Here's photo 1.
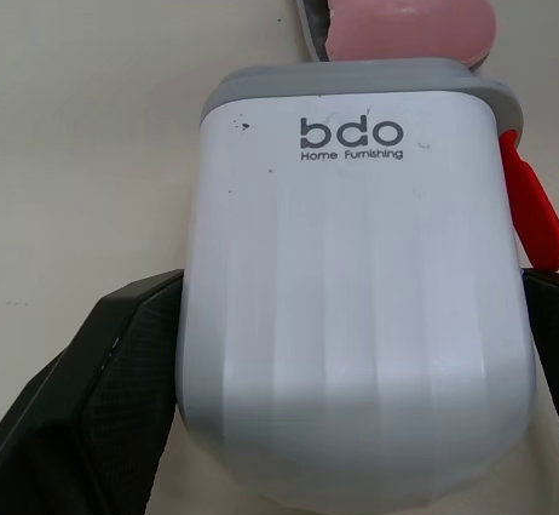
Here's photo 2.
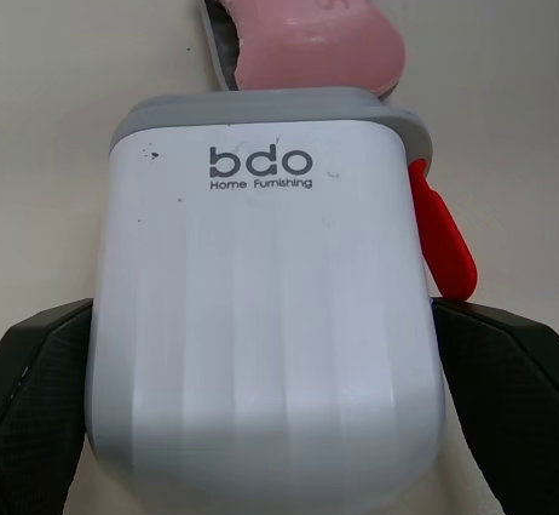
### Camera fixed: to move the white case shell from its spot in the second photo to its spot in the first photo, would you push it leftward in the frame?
No

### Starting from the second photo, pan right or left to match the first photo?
Left

